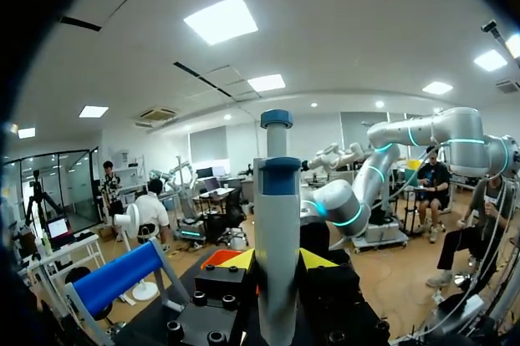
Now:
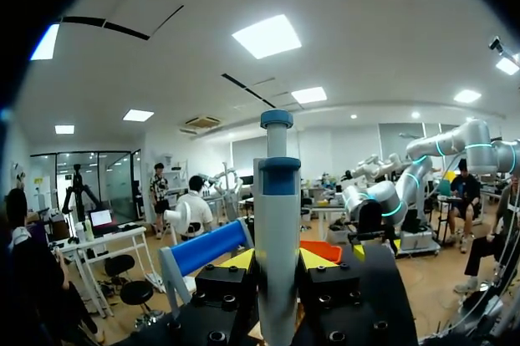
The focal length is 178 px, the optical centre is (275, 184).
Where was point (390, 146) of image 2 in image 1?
[352, 135]
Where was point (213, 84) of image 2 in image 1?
[166, 75]
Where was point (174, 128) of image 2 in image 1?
[130, 122]
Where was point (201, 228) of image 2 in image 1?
[155, 229]
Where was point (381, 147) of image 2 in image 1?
[343, 136]
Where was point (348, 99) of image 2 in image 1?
[308, 87]
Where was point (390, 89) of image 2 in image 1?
[354, 77]
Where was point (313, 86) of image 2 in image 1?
[271, 73]
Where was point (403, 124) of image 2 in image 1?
[366, 113]
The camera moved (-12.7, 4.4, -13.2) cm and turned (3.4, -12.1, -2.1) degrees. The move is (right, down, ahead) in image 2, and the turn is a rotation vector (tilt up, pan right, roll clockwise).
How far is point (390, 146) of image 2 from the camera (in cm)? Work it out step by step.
Same point in image 1: (352, 135)
Lens distortion: too large to triangulate
Depth by eye ~ 444.9 cm
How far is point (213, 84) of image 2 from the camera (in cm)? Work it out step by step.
Same point in image 1: (166, 75)
Lens distortion: too large to triangulate
Depth by eye ~ 235.2 cm
